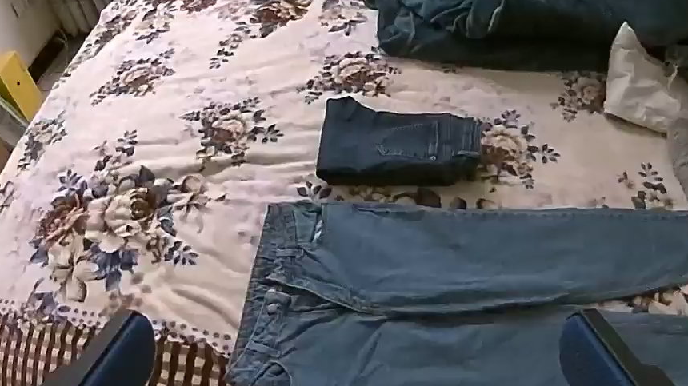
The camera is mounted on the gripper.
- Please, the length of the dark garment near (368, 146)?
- Approximately 31.9 centimetres
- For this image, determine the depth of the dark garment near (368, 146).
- Approximately 97.2 centimetres
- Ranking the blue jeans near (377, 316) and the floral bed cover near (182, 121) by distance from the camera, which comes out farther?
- The floral bed cover
